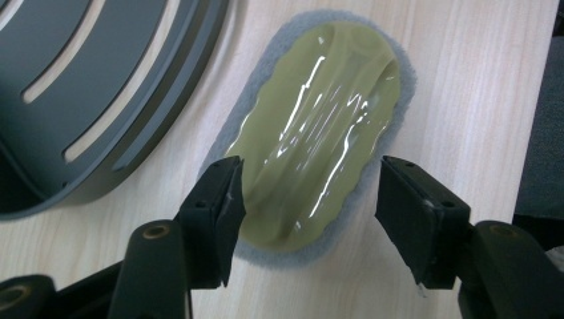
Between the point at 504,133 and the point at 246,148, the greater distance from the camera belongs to the point at 504,133.
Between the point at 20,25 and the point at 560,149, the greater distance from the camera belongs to the point at 560,149.
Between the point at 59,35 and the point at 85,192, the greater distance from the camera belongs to the point at 59,35.
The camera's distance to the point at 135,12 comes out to 16.3 centimetres.
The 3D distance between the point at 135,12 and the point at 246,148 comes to 11.4 centimetres.
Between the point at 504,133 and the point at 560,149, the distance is 13.8 centimetres.
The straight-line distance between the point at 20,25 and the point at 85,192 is 10.7 centimetres.
